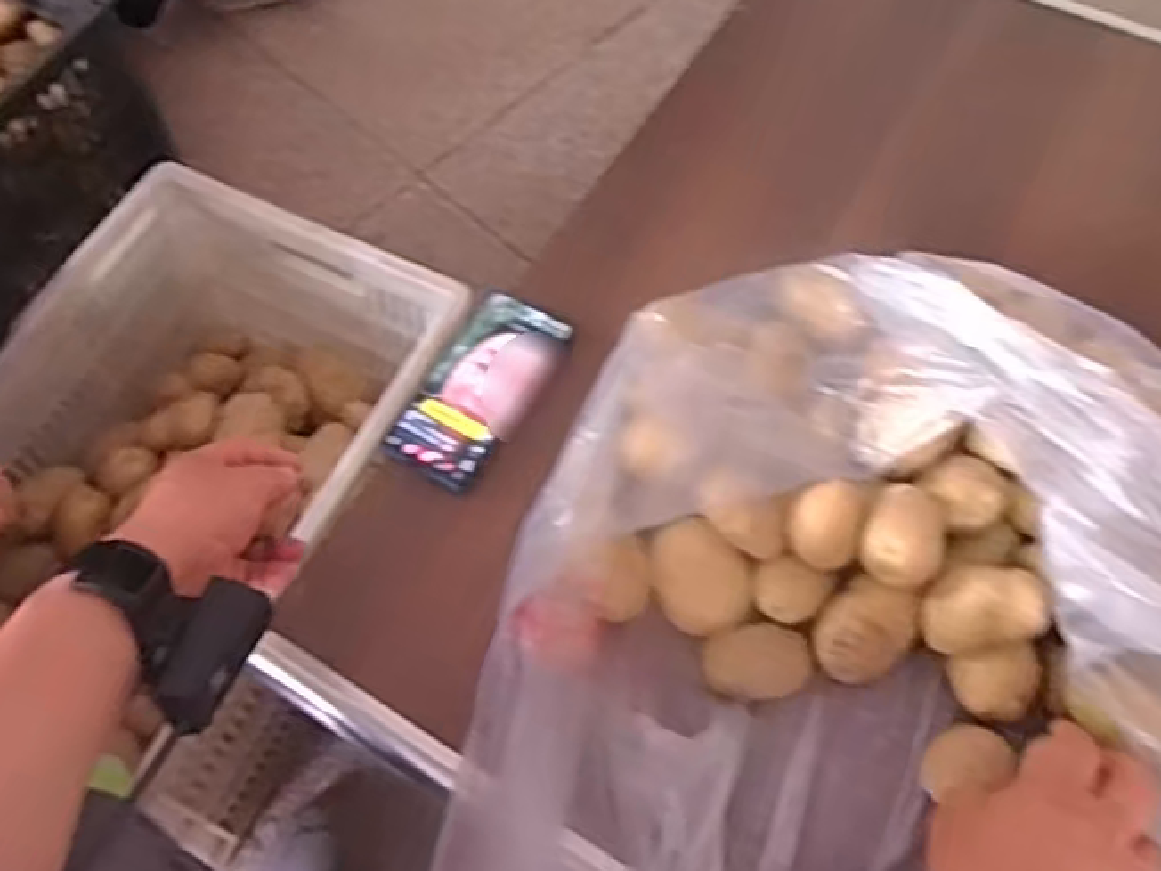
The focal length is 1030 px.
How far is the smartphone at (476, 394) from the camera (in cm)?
77.6
